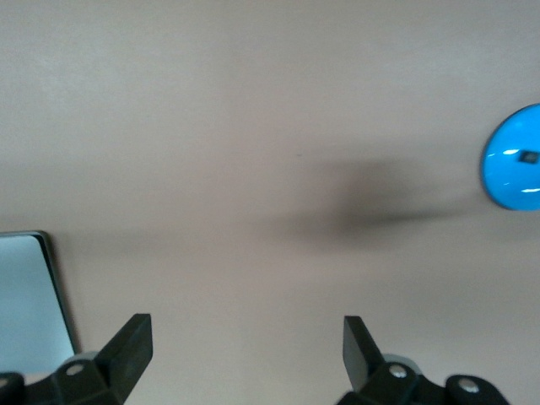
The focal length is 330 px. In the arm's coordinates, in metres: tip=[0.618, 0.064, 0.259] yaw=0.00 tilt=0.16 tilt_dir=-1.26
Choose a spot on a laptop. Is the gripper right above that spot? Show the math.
Laptop: pixel (25, 304)
Where the gripper would land: (251, 197)
Error right in the picture ~ -0.305 m
Error up in the picture ~ -0.137 m
Picture right, in the arm's axes = (cos(yaw), sin(yaw)) = (cos(0.00), sin(0.00)) = (1.000, 0.000)
Picture up, in the arm's axes = (-sin(yaw), cos(yaw)) = (0.000, 1.000)
Move = error right * picture right + error up * picture up = -0.305 * (1.000, 0.000) + (-0.137) * (0.000, 1.000) = (-0.305, -0.137) m
Target = tip + move = (0.618, 0.064) + (-0.305, -0.137) = (0.313, -0.073) m
Distance to move = sqrt((-0.305)**2 + (-0.137)**2) = 0.334 m
Lined up (within 0.02 m)? 0.334 >= 0.02, so no
